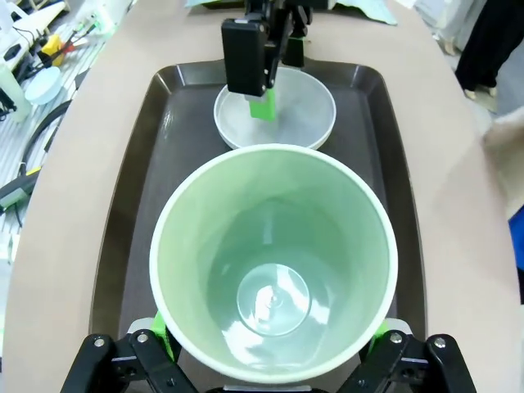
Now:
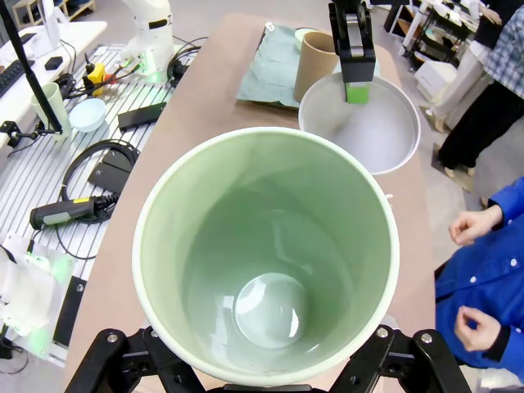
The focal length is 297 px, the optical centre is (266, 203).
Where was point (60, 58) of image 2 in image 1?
[17, 45]
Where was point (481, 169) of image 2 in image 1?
[502, 89]
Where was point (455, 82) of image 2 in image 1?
[454, 2]
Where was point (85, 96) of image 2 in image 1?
[42, 70]
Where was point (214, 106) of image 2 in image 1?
[163, 23]
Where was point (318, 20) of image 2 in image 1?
out of view
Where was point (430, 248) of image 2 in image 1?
[480, 137]
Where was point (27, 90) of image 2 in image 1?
out of view
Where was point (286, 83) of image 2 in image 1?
out of view
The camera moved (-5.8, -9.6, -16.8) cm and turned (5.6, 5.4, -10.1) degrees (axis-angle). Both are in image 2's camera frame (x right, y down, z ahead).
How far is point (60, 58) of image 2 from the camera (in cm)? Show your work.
Same point in image 1: (17, 45)
Lens distortion: too large to triangulate
Depth ≈ 76.6 cm
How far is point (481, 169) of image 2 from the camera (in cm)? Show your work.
Same point in image 1: (502, 89)
Lens distortion: too large to triangulate
Depth ≈ 199.0 cm
